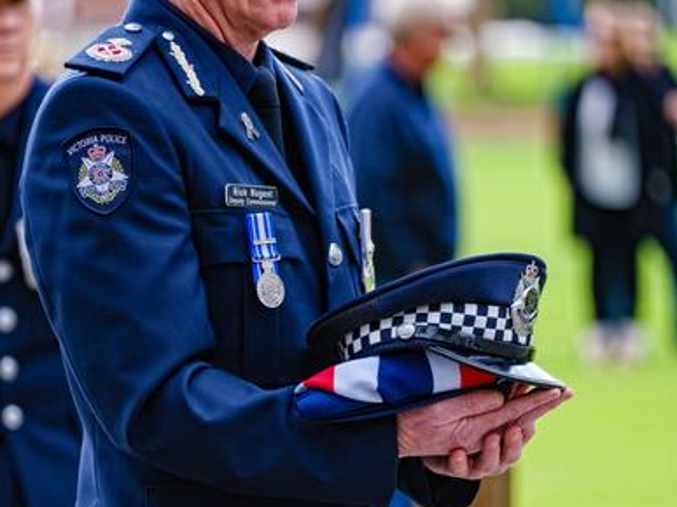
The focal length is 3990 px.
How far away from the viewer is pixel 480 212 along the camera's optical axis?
4607 centimetres

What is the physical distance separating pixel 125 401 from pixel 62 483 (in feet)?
12.7

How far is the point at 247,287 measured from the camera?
6.31 metres

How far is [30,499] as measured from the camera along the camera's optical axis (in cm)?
980

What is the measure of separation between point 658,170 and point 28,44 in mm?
18373

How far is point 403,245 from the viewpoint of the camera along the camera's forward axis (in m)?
20.1

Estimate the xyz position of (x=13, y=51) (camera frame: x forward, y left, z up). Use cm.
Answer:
(1056, 86, 54)

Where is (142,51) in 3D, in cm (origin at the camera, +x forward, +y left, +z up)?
(651, 32, 33)

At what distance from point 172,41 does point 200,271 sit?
1.76 ft

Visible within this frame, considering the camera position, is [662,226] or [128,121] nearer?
[128,121]

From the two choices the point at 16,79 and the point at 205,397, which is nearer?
the point at 205,397

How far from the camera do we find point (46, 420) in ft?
32.7

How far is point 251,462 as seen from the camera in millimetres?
5972

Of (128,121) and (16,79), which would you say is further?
(16,79)

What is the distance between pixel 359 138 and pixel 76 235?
47.4 feet

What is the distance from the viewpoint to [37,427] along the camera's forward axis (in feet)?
32.6

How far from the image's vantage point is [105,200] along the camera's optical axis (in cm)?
608

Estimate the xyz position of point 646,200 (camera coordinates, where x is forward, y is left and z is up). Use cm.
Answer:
(2902, -224, 39)

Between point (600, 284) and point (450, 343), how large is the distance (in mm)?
22546

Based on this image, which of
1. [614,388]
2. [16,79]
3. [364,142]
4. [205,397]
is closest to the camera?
[205,397]

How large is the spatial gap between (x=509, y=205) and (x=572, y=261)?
9.09 metres

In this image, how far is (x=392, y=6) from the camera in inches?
848

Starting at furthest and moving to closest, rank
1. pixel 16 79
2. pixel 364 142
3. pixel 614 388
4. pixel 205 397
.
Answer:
pixel 614 388, pixel 364 142, pixel 16 79, pixel 205 397
